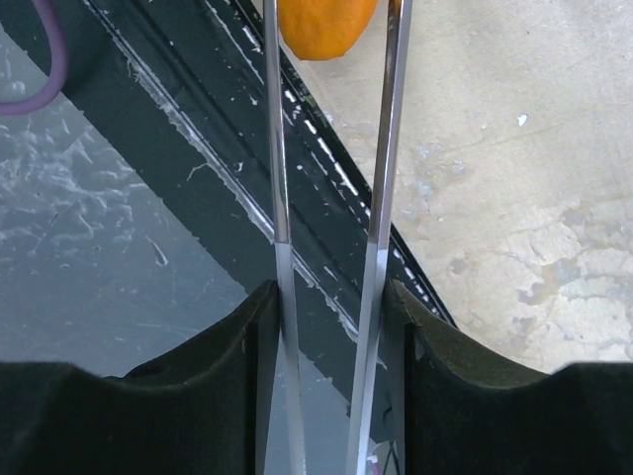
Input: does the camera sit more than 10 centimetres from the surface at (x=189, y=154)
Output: yes
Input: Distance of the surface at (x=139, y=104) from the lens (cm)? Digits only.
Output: 24.6
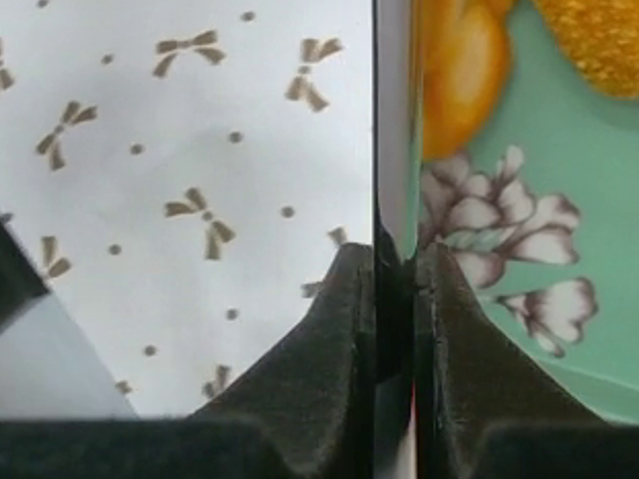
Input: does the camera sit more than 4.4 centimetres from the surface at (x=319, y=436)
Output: yes
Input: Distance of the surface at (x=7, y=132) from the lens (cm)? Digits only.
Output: 22.7
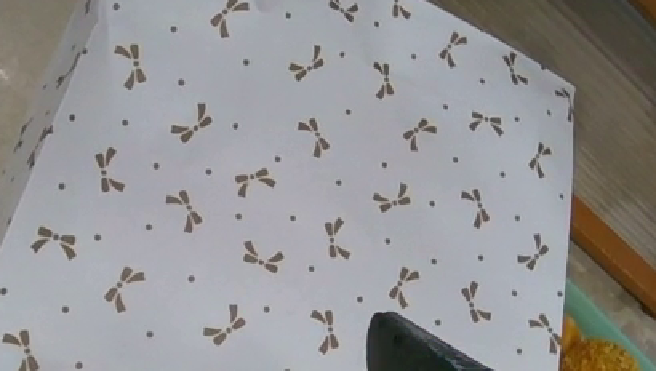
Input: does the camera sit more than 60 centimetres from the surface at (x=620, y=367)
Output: no
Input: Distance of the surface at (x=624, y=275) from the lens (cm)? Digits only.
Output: 46.4
